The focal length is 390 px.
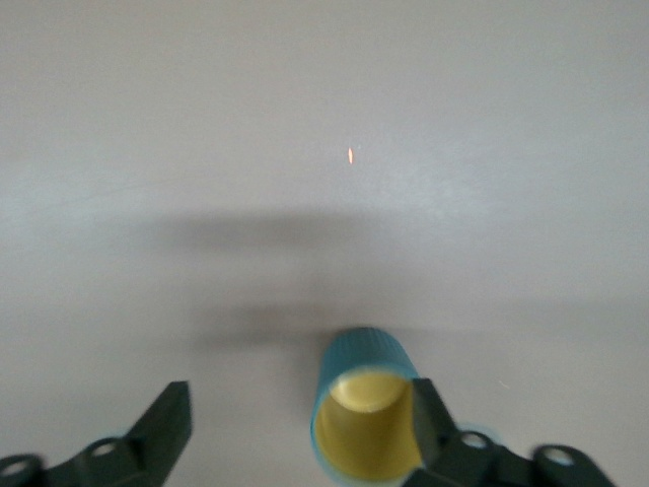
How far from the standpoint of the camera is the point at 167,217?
1.093 ft

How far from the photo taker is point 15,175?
339 mm

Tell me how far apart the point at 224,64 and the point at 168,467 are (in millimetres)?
292

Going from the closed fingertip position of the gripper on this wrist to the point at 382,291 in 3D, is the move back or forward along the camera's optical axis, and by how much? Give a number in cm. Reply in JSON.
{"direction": "forward", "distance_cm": 16.3}

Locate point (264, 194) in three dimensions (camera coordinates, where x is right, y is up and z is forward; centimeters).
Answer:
(-5.2, 4.2, 32.6)

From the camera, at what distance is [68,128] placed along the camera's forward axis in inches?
13.06

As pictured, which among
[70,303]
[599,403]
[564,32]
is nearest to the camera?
[564,32]

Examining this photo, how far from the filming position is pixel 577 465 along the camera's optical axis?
9.3 cm

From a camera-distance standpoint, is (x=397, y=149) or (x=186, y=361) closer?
(x=397, y=149)

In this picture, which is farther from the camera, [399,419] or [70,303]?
[70,303]

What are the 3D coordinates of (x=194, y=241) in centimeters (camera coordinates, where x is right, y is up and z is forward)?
(-11.3, 0.3, 33.3)

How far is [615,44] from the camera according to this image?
0.975 feet

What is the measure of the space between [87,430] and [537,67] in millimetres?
495

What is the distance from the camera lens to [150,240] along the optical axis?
0.34 metres

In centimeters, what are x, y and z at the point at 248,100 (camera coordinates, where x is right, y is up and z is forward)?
(-6.4, 11.8, 31.9)

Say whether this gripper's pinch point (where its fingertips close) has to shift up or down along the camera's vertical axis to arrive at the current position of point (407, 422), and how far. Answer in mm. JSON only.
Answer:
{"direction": "down", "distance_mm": 78}

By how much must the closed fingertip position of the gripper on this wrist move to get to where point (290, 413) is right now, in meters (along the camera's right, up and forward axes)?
(-0.021, -0.087, 0.178)

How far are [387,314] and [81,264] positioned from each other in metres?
0.27

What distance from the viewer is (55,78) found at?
0.33 m

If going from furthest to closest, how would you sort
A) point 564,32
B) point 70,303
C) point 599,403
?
point 70,303, point 599,403, point 564,32

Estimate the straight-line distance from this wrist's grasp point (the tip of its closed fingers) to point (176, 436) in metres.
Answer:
0.05

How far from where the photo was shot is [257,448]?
13.66 inches

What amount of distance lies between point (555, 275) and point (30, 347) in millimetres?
460

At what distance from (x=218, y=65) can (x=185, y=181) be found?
98 millimetres

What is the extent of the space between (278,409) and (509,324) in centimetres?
21.0

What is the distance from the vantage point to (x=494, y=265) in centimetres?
31.9

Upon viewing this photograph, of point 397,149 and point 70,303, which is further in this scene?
point 70,303
